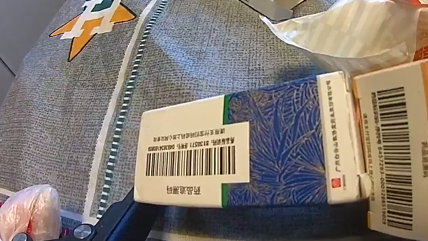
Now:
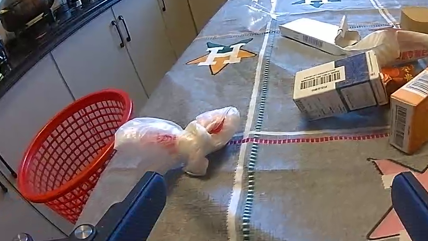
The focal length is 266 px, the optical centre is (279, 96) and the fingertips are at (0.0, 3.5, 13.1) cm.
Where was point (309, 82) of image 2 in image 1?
[164, 159]
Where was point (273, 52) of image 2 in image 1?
[165, 10]
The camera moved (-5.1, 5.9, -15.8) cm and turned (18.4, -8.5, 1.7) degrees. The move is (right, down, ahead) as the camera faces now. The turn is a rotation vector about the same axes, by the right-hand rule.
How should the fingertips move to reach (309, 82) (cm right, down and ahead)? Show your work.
Same point in image 1: (164, 159)
Lens distortion: noticeable, but triangulation still works here
Corrected for the turn = (164, 159) rotated by (-18.4, 8.5, -1.7) degrees = (199, 257)
Parallax in y = 257 − 82 = 175 px
Pixels from centre = 257 − 96 = 161 px
Depth = (focal length × move down − pixels from centre × move ahead) / parallax = (266 × 5.9 − 161 × (-15.8)) / 175 = (1569.4 − (-2543.8)) / 175 = 4113.2 / 175 = 23.5 cm
Right of the camera = (x − centre x) × depth / focal length = (309 − 279) × 23.5 / 266 = 2.7 cm
Down from the camera = (y − centre y) × depth / focal length = (82 − 96) × 23.5 / 266 = -1.2 cm
Offset = (right, down, depth) − fingertips = (2.7, -1.2, 23.5) − (0.0, 3.5, 13.1) = (2.7, -4.7, 10.4) cm
Is that point where the fingertips would close? no
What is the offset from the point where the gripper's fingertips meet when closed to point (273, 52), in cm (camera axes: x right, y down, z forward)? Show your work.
Same point in image 1: (165, 10)
Lens distortion: too large to triangulate
Estimated depth ≈ 36.4 cm
Right of the camera = (x − centre x) × depth / focal length = (273 − 279) × 36.4 / 266 = -0.8 cm
Down from the camera = (y − centre y) × depth / focal length = (52 − 96) × 36.4 / 266 = -6.0 cm
Offset = (right, down, depth) − fingertips = (-0.8, -6.0, 36.4) − (0.0, 3.5, 13.1) = (-0.8, -9.5, 23.3) cm
Is that point where the fingertips would close? no
